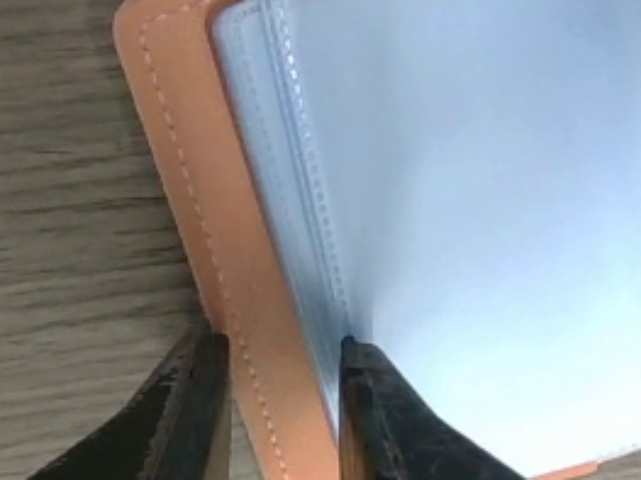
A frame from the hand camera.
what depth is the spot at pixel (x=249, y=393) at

Approximately 15.4 cm.

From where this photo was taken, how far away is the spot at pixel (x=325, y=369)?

Approximately 15.3 cm.

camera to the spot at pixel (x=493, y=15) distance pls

Approximately 13.5 cm.

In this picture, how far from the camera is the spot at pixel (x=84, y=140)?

Approximately 13.5 cm.

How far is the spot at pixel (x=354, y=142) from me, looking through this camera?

Approximately 13.8 cm.

